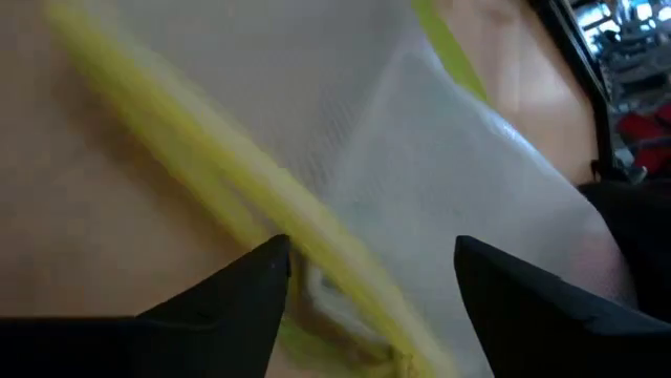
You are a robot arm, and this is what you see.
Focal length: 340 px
<question>Is it more than 10 in from the camera to the surface at (145, 242)? Answer yes or no.</question>
<answer>No.</answer>
<question>Is it more than 5 in from the camera to the surface at (462, 123)? Answer yes or no.</question>
<answer>Yes.</answer>
<question>Is it more than 20 in from the camera to the surface at (444, 81)? Answer yes or no.</question>
<answer>No.</answer>
<question>Is it more than 40 in from the camera to the surface at (569, 131)? Answer yes or no.</question>
<answer>No.</answer>
<question>Is it more than 2 in from the camera to the surface at (69, 170)? Answer yes or no.</question>
<answer>Yes.</answer>
